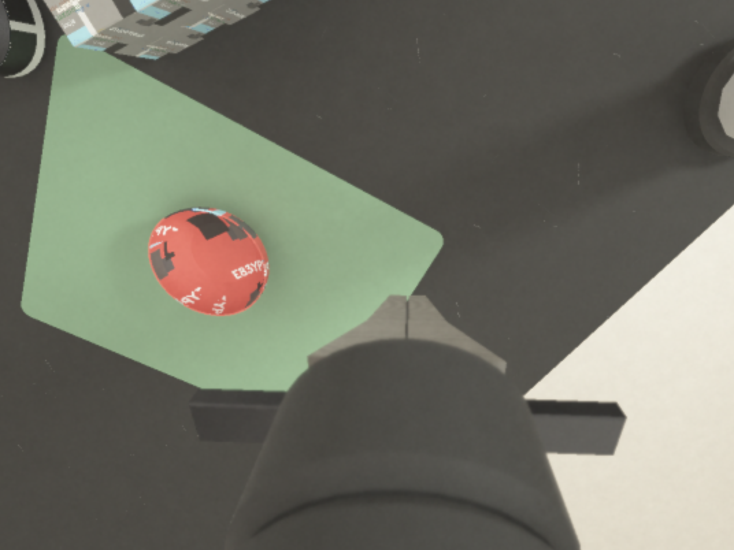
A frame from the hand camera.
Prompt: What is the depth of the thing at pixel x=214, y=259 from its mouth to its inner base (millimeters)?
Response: 28

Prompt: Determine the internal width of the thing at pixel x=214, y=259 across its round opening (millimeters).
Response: 102

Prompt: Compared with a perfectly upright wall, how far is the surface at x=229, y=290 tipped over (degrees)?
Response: 53

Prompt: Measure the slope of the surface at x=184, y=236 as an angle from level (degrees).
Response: 35

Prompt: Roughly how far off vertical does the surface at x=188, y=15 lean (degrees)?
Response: 0

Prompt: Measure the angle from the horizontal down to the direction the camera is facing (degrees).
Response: 62

